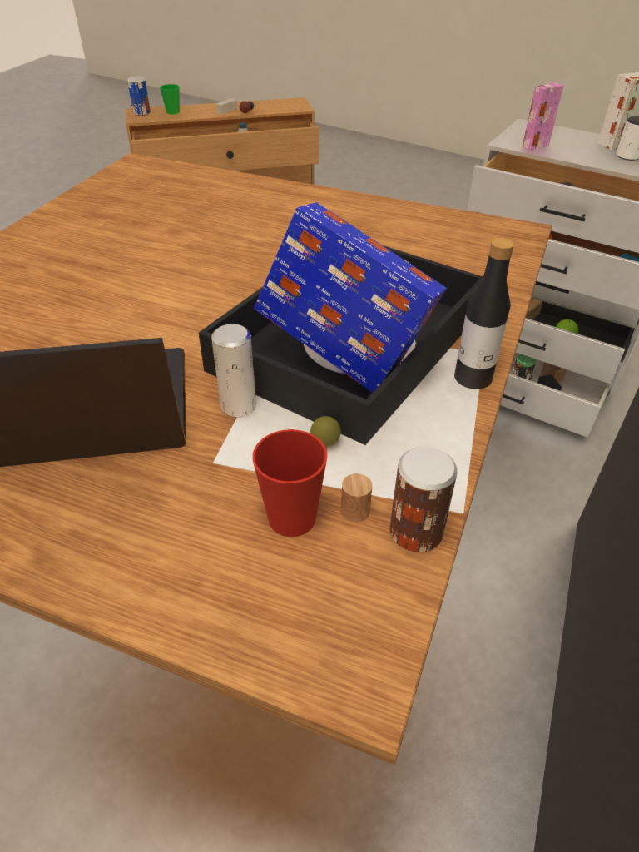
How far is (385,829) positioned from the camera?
136.9cm

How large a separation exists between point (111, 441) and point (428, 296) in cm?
46.5

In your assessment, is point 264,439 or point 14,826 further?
point 14,826

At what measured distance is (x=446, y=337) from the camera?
1036 mm

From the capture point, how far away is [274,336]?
3.591 feet

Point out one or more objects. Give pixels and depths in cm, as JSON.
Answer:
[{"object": "cylinder", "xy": [356, 497], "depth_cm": 77.8}, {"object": "can", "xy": [235, 369], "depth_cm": 88.4}]

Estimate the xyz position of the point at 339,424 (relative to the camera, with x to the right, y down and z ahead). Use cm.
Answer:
(2.9, -0.2, 91.4)

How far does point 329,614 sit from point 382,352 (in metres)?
0.38

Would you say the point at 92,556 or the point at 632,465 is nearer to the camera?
the point at 92,556

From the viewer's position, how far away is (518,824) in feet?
4.52

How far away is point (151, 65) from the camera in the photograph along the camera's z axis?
5.06 meters

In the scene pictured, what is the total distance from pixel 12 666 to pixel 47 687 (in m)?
0.12

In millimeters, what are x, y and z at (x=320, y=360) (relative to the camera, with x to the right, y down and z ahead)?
(2, -104, 1020)

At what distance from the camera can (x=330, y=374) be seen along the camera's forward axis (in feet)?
3.35

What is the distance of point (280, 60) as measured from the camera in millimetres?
4453

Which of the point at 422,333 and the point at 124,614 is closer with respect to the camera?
the point at 124,614

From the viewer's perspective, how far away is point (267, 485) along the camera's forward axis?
2.372 ft

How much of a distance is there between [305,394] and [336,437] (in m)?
0.08
